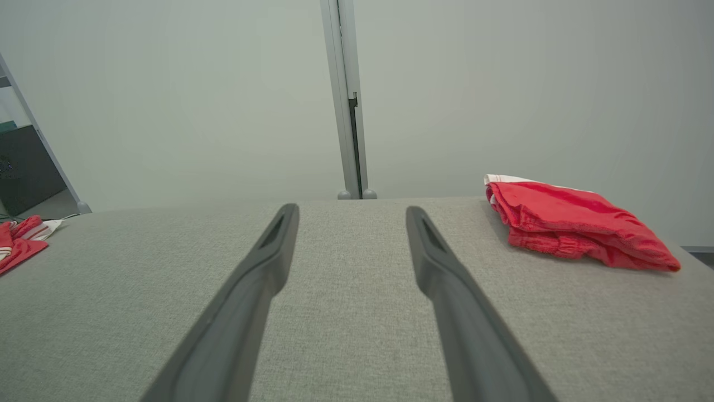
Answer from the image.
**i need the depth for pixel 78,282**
12.6 inches.

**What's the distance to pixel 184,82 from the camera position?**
Roughly 26.7 inches from the viewpoint.

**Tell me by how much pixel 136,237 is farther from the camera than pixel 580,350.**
8.5 inches, approximately.

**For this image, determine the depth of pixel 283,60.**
Roughly 24.4 inches from the viewpoint.

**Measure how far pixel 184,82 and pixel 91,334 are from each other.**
Around 24.7 inches, point to point.

